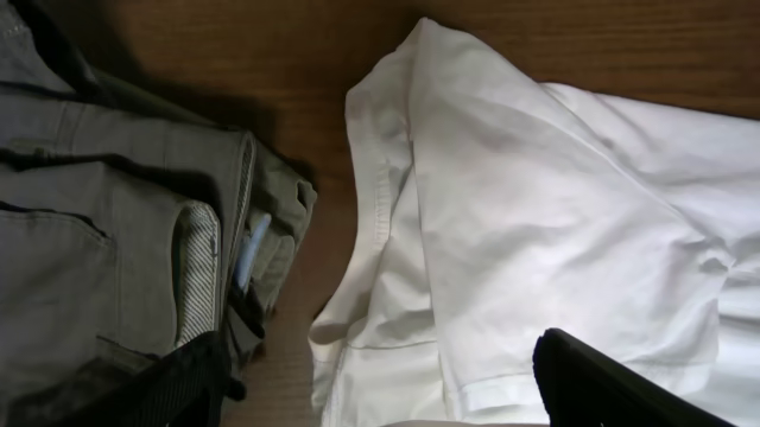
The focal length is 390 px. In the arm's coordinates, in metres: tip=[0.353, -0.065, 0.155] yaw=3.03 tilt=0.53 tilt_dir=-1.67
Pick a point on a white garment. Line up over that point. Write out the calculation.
White garment: at (558, 197)
Where the gripper would land: (382, 282)
Offset right in the image ≈ 0.112 m
Offset up in the image ≈ 0.057 m
Image right, in the arm's axes = (cos(yaw), sin(yaw)) = (cos(3.03), sin(3.03)) = (-0.994, 0.111)
Image up, in the arm's axes = (-sin(yaw), cos(yaw)) = (-0.111, -0.994)
Move = offset right · image right + offset up · image up = 0.112 · (-0.994, 0.111) + 0.057 · (-0.111, -0.994) = (-0.118, -0.044) m
Target = tip + move = (0.353, -0.065) + (-0.118, -0.044) = (0.235, -0.109) m
Distance to move = √((-0.118)² + (-0.044)²) = 0.126 m
Lined up before moving (within 0.02 m)? 0.126 ≥ 0.02, so no
